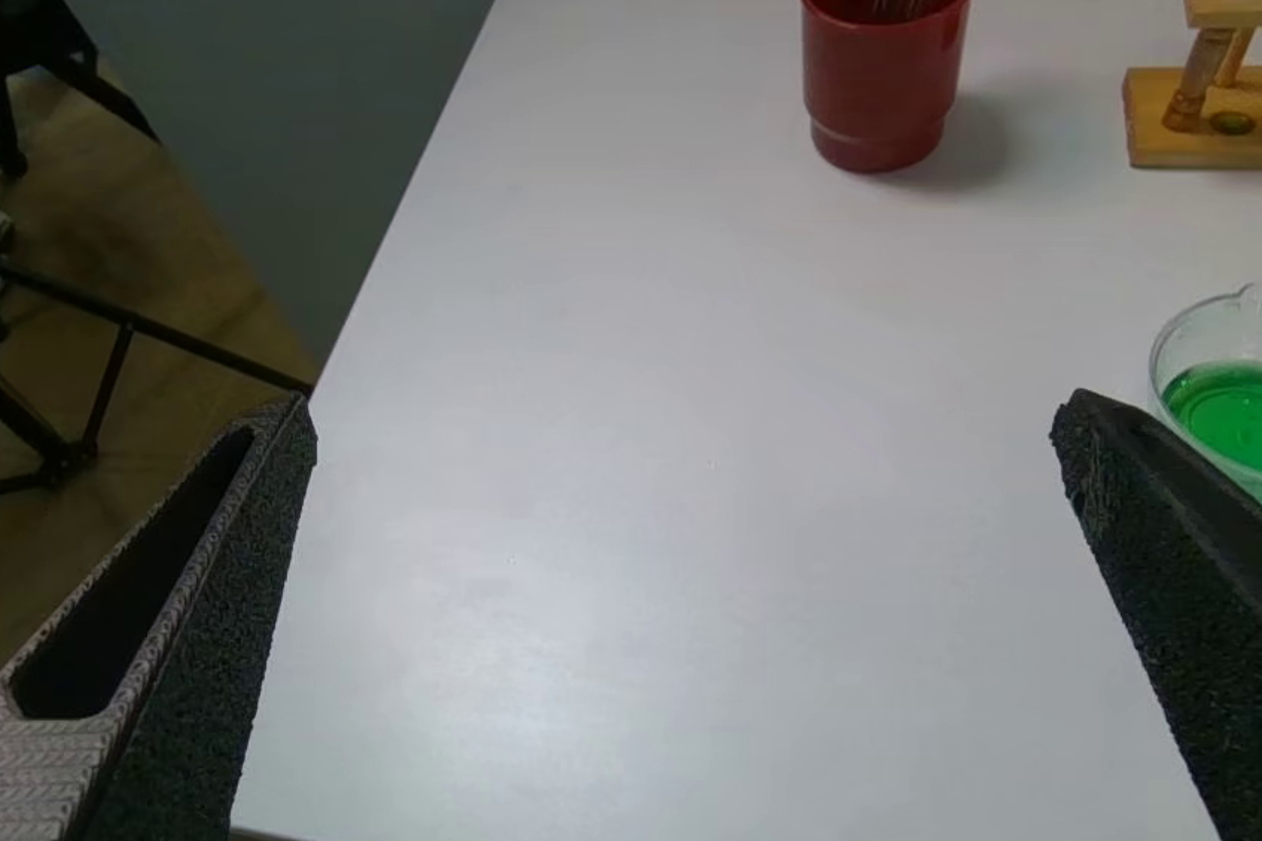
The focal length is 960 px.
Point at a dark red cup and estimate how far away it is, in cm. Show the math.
Location: (878, 51)
Edge pixels: (804, 53), (960, 53)
Size in pixels = 960 − 804 = 156 px
Real size ≈ 7.2 cm
Depth = focal length × real size / size in pixels = 960 × 7.2 / 156 = 44.3 cm
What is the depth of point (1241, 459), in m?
0.382
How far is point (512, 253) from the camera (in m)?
0.524
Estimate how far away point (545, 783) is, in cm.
36.4
